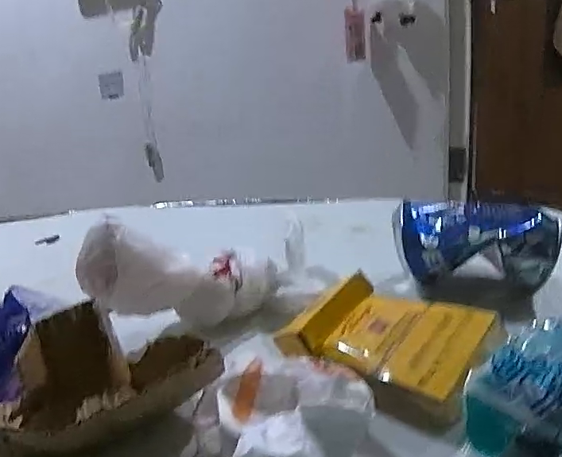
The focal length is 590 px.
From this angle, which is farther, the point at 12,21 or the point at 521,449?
the point at 12,21

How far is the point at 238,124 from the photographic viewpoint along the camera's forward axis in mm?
1182

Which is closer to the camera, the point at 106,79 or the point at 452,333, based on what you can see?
the point at 452,333

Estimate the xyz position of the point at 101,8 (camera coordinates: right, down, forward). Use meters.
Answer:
(-0.384, -0.485, 1.169)

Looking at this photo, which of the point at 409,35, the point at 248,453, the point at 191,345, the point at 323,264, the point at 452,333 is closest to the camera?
the point at 248,453

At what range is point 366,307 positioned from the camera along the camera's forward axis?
0.991 ft

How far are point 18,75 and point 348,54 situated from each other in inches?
29.20

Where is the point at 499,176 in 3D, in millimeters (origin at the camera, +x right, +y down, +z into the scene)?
(1168, -324, 3088)

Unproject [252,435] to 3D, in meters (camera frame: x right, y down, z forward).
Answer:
(-0.011, 0.071, 0.197)

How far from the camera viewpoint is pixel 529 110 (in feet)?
9.69

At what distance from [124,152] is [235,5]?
39.2 centimetres

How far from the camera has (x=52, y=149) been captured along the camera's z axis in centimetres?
129.4

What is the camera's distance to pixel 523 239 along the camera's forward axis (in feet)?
1.13

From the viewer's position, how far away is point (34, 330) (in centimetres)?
28.4

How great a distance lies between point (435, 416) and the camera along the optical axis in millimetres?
258

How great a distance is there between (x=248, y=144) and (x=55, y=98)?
1.526 ft

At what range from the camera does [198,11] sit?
3.706 feet

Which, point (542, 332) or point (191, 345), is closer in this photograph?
point (542, 332)

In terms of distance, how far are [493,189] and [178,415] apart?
122.17 inches

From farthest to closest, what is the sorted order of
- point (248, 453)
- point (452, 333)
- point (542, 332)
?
1. point (452, 333)
2. point (542, 332)
3. point (248, 453)

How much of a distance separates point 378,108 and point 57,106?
0.70 meters

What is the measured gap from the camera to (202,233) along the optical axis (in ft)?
1.84

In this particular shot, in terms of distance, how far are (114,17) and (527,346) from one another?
3.835 feet
